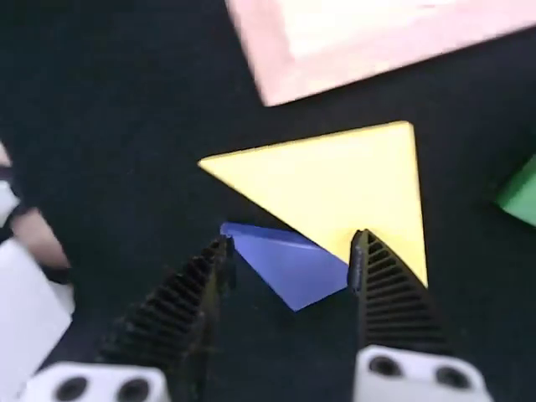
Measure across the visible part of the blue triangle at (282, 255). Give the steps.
True span ≈ 2.3 cm
Edges: (261, 276), (303, 237)
Span in pixels = √((303 - 261)² + (276 - 237)²) = 57 px
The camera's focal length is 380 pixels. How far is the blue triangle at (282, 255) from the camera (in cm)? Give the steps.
Distance from the camera = focal length × true span / span in pixels = 380 × 2.3 / 57 = 15.3 cm
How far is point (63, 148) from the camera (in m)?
0.137
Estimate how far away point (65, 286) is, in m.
0.164
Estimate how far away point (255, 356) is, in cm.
17.8
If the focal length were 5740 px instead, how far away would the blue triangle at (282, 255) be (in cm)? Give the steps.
Distance from the camera = focal length × true span / span in pixels = 5740 × 2.3 / 57 = 231.6 cm
